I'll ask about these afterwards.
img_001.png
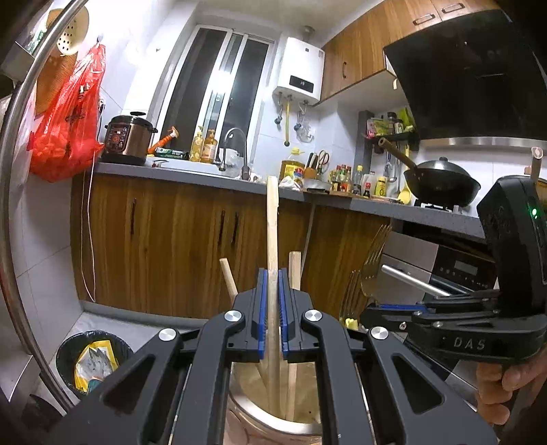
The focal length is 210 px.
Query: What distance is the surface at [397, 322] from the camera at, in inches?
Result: 4.7 in
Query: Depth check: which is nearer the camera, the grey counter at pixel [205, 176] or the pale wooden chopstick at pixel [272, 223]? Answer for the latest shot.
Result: the pale wooden chopstick
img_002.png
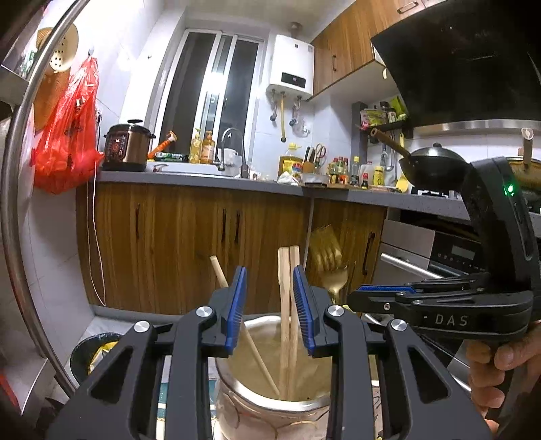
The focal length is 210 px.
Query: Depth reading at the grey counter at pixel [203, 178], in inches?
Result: 33.5 in
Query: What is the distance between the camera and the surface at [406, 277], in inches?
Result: 19.2 in
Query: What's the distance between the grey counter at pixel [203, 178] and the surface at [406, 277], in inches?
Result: 33.0 in
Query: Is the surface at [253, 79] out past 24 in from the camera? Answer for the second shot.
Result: yes
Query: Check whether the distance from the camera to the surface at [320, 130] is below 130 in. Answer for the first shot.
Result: yes
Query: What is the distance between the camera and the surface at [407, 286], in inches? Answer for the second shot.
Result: 5.5 in
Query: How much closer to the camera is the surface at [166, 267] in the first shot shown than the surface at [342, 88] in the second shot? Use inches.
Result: 11.8 in
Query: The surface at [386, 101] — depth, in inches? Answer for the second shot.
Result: 41.0 in
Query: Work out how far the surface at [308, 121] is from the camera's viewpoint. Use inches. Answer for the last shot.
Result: 59.9 in
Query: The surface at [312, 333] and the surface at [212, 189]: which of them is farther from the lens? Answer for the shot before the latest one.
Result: the surface at [212, 189]
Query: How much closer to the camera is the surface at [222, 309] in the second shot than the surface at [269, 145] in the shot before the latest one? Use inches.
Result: 54.9 in
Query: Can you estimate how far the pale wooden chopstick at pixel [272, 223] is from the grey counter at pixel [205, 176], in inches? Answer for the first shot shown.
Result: 30.4 in
